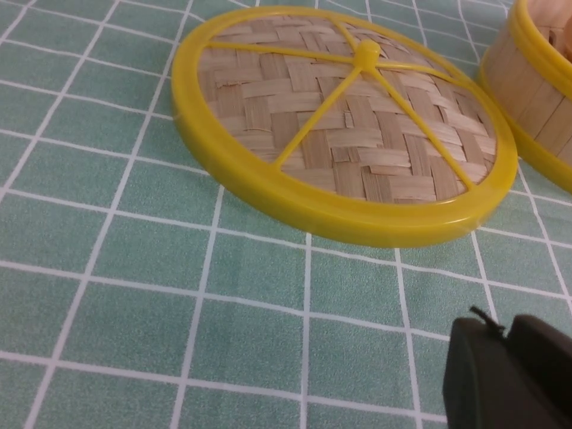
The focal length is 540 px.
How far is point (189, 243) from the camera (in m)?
0.246
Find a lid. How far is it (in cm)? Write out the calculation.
Pixel: (344, 126)
Edges: (172, 67), (509, 189)
Size in the image = √((509 - 172)² + (189 - 67)²) = 358 px
Real size ≈ 20.4 cm
Depth = focal length · real size / size in the image = 540 · 20.4 / 358 = 30.8 cm
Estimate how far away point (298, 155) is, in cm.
27.5
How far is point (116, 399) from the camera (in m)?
0.192
